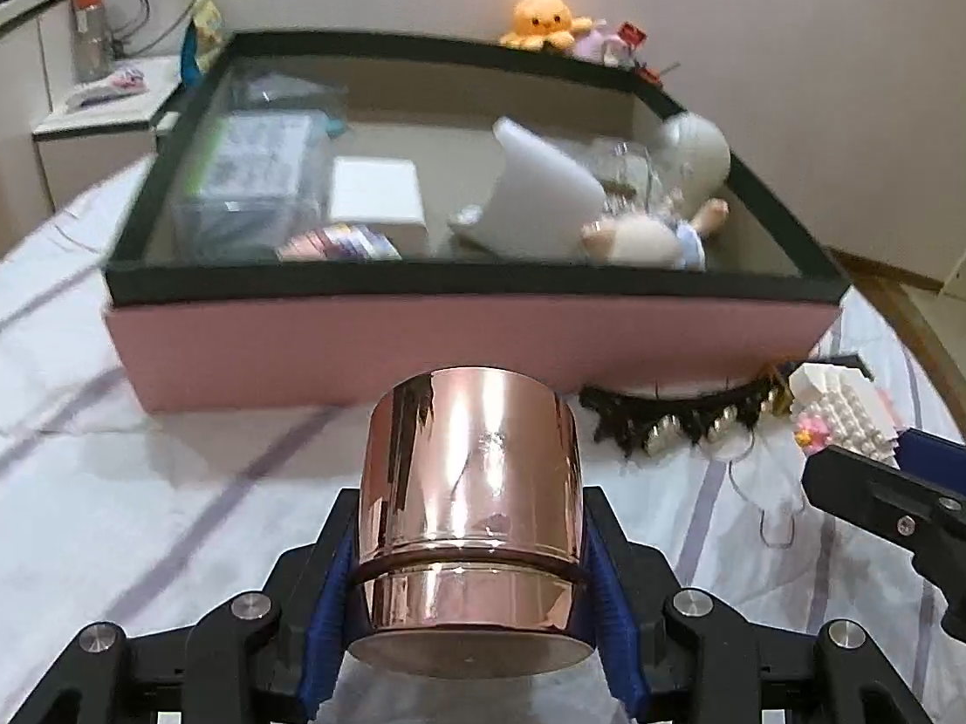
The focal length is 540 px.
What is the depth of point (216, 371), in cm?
15.1
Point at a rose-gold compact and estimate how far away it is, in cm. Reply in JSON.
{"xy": [470, 520], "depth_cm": 8.3}
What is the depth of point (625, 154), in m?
0.235
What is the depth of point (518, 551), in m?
0.082
